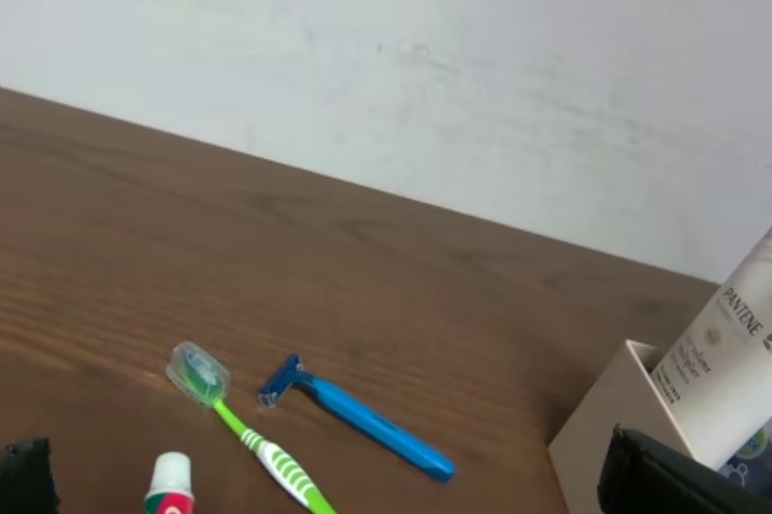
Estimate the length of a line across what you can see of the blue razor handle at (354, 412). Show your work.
True size ≈ 9.8 cm
Endpoints: (300, 378), (450, 474)
Size in pixels = √((450 − 300)² + (474 − 378)²) = 178 px
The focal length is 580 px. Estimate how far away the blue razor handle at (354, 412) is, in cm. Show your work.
Depth = focal length × true size ÷ size in pixels = 580 × 9.8 ÷ 178 = 31.9 cm
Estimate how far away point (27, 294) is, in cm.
35.2
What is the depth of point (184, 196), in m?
0.502
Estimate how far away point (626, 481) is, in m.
0.089
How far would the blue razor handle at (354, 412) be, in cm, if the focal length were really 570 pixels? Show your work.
Depth = focal length × true size ÷ size in pixels = 570 × 9.8 ÷ 178 = 31.4 cm
